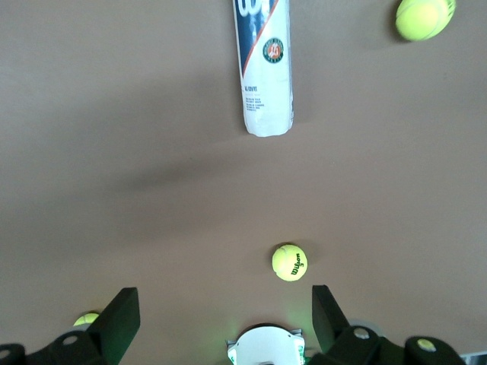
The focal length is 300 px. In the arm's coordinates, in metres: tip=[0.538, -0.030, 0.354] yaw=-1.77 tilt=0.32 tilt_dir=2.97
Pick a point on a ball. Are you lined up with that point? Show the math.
Ball: pixel (421, 19)
Where the gripper would land: (234, 129)
Error right in the picture ≈ 0.249 m
Error up in the picture ≈ 0.157 m
Picture right, in the arm's axes = (cos(yaw), sin(yaw)) = (cos(-1.77), sin(-1.77)) = (-0.198, -0.980)
Picture up, in the arm's axes = (-sin(yaw), cos(yaw)) = (0.980, -0.198)
Move = error right · picture right + error up · picture up = 0.249 · (-0.198, -0.980) + 0.157 · (0.980, -0.198) = (0.105, -0.275) m
New position = tip + move = (0.538, -0.030) + (0.105, -0.275) = (0.643, -0.305) m
Distance to move = √(0.105² + (-0.275)²) = 0.294 m
Lined up (within 0.02 m)? 0.294 ≥ 0.02, so no
